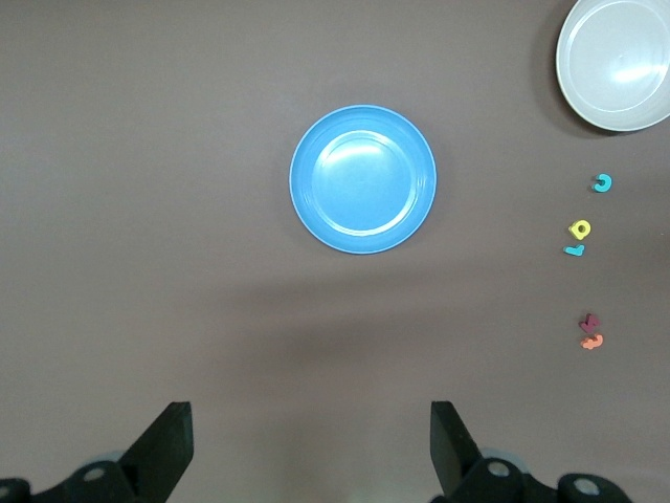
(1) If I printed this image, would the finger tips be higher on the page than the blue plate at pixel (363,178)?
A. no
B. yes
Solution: A.
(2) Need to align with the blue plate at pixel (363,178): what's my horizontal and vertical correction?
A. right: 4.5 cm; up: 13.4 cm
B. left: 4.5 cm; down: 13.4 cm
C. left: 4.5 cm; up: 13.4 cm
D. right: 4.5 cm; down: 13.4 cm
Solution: A.
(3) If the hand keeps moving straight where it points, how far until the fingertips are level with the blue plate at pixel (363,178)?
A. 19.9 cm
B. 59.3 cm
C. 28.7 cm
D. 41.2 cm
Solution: D.
